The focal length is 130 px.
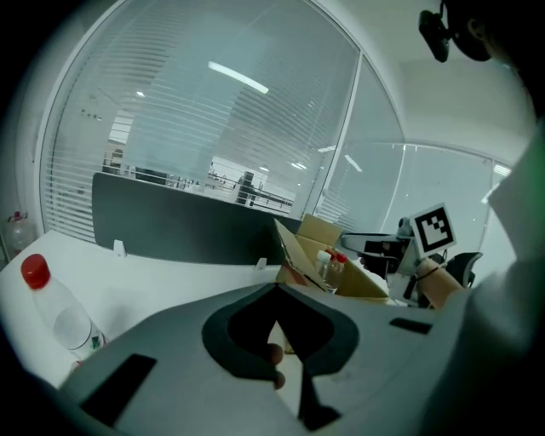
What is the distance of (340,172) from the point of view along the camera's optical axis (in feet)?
2.13

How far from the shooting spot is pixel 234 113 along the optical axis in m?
0.36

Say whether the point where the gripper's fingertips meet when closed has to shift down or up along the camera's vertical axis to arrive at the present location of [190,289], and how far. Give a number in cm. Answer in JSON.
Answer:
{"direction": "down", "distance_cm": 15.2}

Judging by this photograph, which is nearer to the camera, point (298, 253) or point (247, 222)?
point (298, 253)

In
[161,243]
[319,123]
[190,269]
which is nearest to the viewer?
[161,243]

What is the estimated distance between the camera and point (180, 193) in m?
0.32

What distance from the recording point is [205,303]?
6.2 centimetres

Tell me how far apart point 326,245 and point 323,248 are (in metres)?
0.02

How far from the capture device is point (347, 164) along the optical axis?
659 millimetres

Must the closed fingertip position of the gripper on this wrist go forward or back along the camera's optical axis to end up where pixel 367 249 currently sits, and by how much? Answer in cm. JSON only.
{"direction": "forward", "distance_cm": 7.8}

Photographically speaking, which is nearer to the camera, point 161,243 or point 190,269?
point 161,243

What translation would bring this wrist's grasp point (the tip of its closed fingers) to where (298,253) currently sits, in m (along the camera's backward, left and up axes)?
(-0.149, -0.041, -0.018)

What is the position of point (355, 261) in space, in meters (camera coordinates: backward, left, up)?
(-1.116, -0.799, -0.419)

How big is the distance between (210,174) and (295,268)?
1.362 ft

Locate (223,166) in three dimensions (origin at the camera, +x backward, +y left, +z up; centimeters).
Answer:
(-41.9, 18.2, 18.6)

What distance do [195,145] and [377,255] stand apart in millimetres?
559

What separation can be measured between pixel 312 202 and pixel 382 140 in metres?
0.94

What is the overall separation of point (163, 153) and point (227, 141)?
218mm

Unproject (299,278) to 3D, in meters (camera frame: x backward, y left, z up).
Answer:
(-0.302, -0.061, -0.149)

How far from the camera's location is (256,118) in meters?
0.40

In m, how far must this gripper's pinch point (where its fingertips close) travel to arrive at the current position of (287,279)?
0.30

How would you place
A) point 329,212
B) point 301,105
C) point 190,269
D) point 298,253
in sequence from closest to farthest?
point 298,253, point 190,269, point 301,105, point 329,212

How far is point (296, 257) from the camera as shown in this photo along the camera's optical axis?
0.22m

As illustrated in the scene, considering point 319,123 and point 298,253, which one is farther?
point 319,123

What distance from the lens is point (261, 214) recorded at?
46.9 centimetres

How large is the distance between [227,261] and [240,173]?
0.35m

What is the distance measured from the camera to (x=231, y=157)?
1.373 ft
